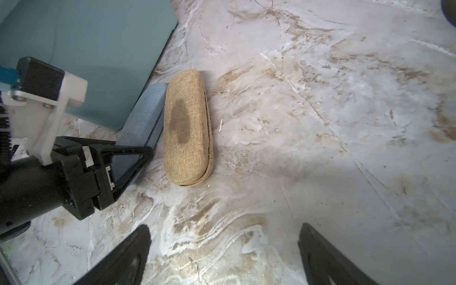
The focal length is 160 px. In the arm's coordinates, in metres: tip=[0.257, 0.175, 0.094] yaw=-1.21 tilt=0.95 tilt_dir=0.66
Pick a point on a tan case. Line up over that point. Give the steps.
Tan case: pixel (189, 149)
Spot straight below the gripper: (255, 227)
Gap right in the picture ~ -0.065 m
Gap up in the picture ~ 0.076 m
Picture right, in the arm's axes = (cos(yaw), sin(yaw)) = (cos(-1.21), sin(-1.21)) = (0.353, -0.936)
Picture up, in the arm's axes = (-sin(yaw), cos(yaw)) = (0.936, 0.353)
Move = gap right * picture right + gap up * picture up = -0.065 * (0.353, -0.936) + 0.076 * (0.936, 0.353) = (0.048, 0.088) m
New position = tip + move = (0.257, 0.175) + (0.048, 0.088) = (0.305, 0.263) m
Distance to move = sqrt(0.048**2 + 0.088**2) = 0.100 m
Already lined up (within 0.02 m)? 0.100 >= 0.02, so no
